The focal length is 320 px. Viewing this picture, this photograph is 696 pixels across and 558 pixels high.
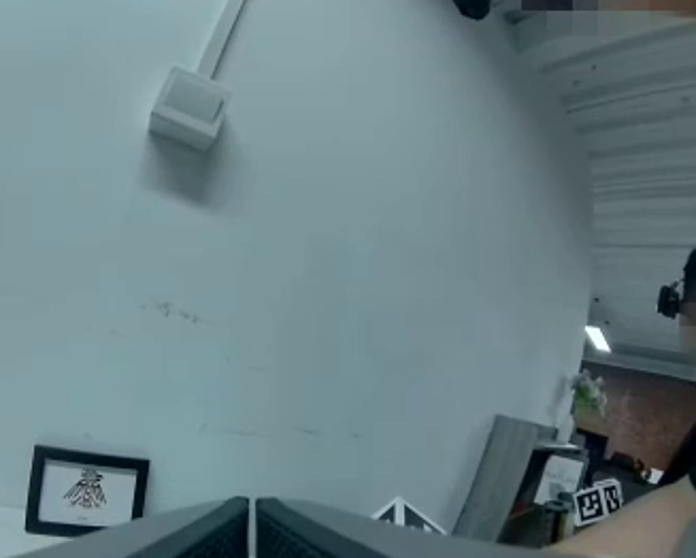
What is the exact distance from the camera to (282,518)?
0.252 feet

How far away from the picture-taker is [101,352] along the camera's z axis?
304 millimetres

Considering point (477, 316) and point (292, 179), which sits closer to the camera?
point (292, 179)

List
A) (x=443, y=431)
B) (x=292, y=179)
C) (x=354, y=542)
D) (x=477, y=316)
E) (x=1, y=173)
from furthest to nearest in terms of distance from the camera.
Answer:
(x=477, y=316) > (x=443, y=431) > (x=292, y=179) > (x=1, y=173) > (x=354, y=542)

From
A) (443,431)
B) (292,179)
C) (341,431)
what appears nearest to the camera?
(292,179)

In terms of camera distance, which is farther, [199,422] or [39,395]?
[199,422]

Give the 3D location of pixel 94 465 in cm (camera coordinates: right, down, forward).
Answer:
(-30.4, 22.8, 26.8)

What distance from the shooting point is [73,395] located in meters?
0.274

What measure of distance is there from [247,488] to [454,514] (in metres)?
0.733

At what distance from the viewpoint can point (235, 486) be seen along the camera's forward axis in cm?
40.4

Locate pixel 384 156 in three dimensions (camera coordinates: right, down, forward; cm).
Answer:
(7.4, -23.2, 63.4)

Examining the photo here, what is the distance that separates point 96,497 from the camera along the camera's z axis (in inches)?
9.98

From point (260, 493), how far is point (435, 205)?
26.06 inches

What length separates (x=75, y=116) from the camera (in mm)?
301

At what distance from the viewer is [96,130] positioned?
31.9 centimetres

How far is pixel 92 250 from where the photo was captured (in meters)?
0.308

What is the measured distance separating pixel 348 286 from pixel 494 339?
1.808 ft

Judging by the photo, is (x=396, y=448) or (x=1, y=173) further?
(x=396, y=448)

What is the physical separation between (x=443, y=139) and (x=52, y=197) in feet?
2.553

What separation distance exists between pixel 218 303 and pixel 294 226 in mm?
169

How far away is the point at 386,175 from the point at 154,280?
1.509ft

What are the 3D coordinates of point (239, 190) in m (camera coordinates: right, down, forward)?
(-0.147, -0.130, 0.441)

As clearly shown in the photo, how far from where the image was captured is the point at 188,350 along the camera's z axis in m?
0.378
